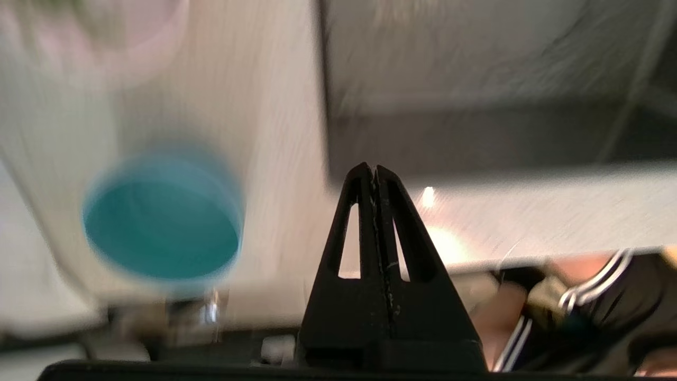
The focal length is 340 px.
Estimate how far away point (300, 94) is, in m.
0.27
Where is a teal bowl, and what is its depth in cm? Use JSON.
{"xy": [161, 223], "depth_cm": 30.5}
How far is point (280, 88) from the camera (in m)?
0.27
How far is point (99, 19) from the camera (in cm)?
22.4
